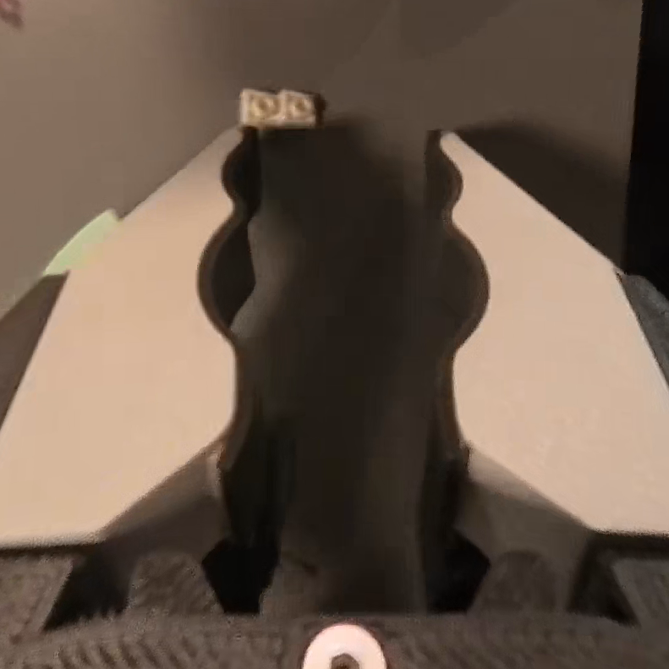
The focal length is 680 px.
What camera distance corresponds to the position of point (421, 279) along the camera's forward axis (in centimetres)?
15.6

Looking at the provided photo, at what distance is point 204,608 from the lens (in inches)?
2.48

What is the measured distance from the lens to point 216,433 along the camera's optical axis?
0.248 ft

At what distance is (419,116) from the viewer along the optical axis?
0.521 feet

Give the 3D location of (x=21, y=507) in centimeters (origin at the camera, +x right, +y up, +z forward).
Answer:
(-3.0, -1.5, 7.0)

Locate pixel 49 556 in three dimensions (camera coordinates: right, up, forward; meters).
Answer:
(-0.025, -0.019, 0.067)

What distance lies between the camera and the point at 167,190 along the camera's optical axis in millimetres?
111

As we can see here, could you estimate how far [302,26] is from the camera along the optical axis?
0.156 metres

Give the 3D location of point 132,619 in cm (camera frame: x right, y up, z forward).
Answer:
(-1.5, -2.1, 5.8)

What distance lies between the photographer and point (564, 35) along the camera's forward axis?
0.545 feet

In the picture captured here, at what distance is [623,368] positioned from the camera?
82 millimetres

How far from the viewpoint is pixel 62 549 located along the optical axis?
0.068 metres
